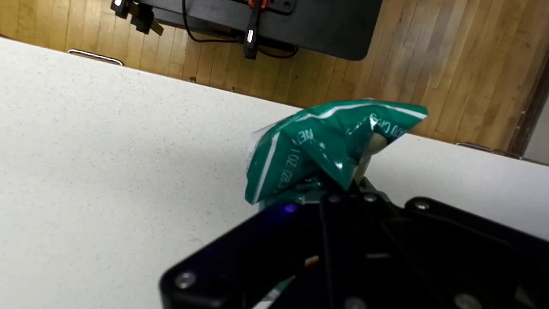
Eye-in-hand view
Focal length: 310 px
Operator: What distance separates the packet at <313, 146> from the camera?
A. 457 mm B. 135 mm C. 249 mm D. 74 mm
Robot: B
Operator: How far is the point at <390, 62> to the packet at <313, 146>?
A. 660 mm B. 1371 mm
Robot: B
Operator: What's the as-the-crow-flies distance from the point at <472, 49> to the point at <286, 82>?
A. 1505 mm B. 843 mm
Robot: B
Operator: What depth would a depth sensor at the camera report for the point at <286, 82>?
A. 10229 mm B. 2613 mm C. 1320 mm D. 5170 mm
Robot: C
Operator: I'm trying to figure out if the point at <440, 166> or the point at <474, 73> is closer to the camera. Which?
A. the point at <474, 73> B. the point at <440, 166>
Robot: B
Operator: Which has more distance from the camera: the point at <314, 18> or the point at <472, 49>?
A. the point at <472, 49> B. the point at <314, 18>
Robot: A
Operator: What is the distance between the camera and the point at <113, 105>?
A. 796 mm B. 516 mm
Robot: B
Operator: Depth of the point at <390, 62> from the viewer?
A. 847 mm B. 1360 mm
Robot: B
